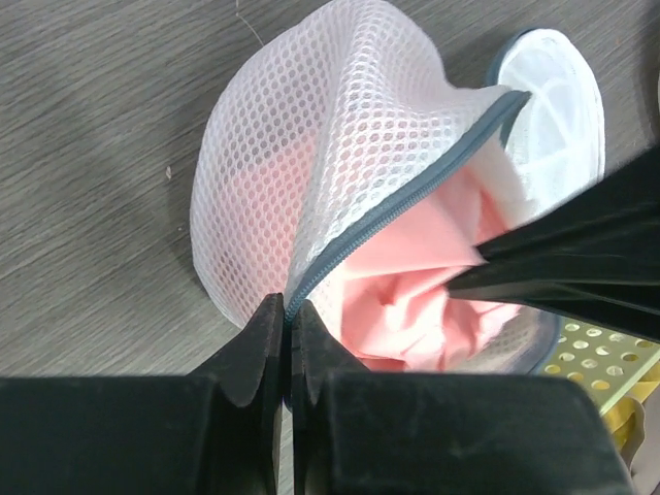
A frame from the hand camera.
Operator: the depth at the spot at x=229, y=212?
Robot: 16.9 cm
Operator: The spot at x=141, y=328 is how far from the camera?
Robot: 21.6 cm
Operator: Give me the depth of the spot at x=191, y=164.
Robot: 21.9 cm
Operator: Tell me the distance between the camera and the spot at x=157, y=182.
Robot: 21.3 cm
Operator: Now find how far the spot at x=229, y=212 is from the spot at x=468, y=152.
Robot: 8.8 cm
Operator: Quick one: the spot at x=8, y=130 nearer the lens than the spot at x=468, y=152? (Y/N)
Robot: N
